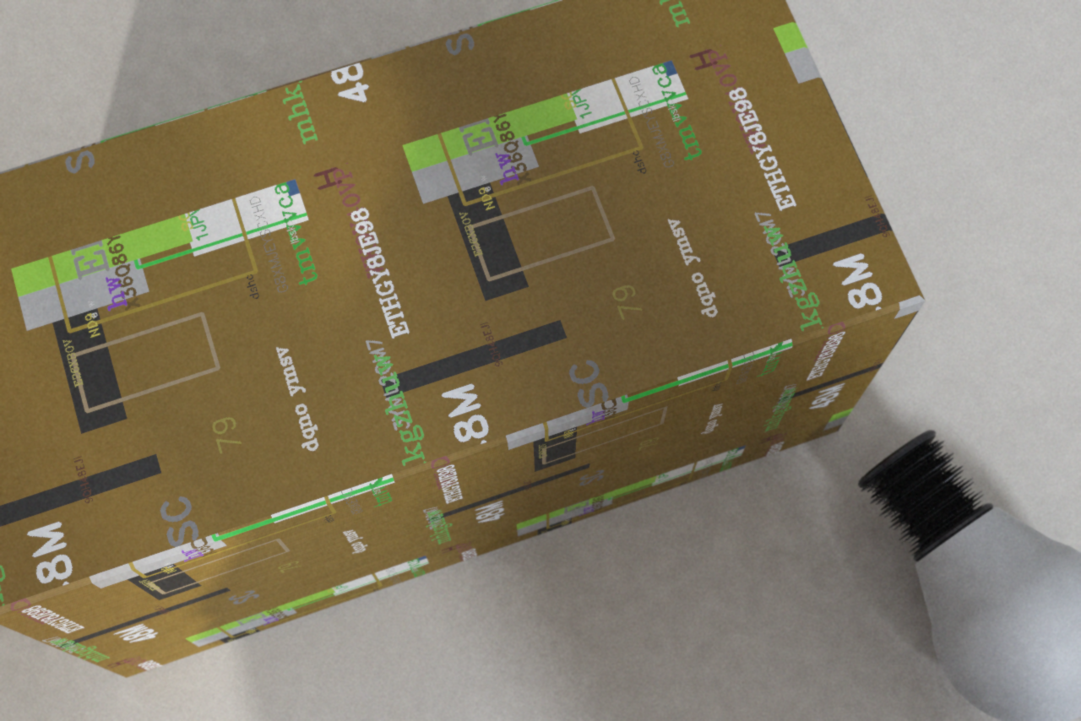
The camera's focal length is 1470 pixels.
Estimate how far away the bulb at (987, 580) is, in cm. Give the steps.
Physical span ≈ 2.5 cm
Edge pixels: (927, 608), (1066, 544)
Span in pixels = sqrt((1066 - 927)^2 + (608 - 544)^2) = 153 px
Distance = focal length * physical span / span in pixels = 1470 * 2.5 / 153 = 24.0 cm
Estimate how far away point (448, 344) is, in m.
0.208
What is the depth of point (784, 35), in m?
0.223
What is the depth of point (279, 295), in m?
0.210
